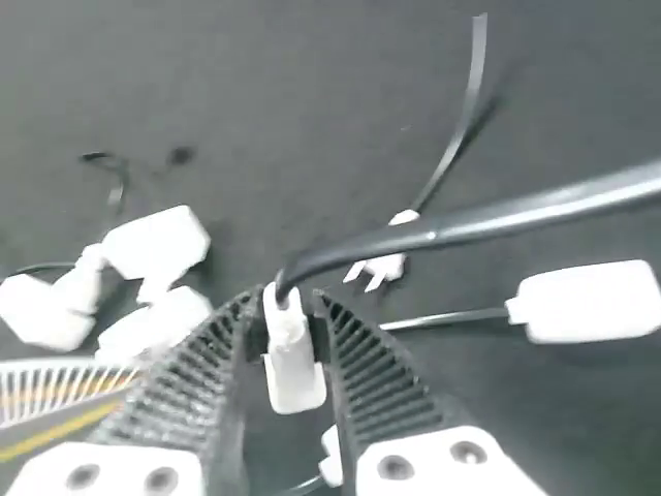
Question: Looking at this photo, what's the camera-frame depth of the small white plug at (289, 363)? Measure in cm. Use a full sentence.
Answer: From where the picture was taken, the small white plug at (289, 363) is about 12.4 cm away.

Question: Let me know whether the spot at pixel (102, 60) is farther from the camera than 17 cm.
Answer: Yes

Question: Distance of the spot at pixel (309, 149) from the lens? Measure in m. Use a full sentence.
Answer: From where the picture was taken, the spot at pixel (309, 149) is about 0.300 m away.

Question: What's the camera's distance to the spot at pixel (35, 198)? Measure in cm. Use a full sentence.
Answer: The range from the camera to the spot at pixel (35, 198) is 33.9 cm.

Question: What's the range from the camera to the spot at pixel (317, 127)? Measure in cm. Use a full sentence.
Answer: In camera coordinates, the spot at pixel (317, 127) has a depth of 30.8 cm.

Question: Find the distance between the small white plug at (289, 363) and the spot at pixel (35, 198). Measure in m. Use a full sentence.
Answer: A string stretched from the small white plug at (289, 363) to the spot at pixel (35, 198) would measure 0.299 m.

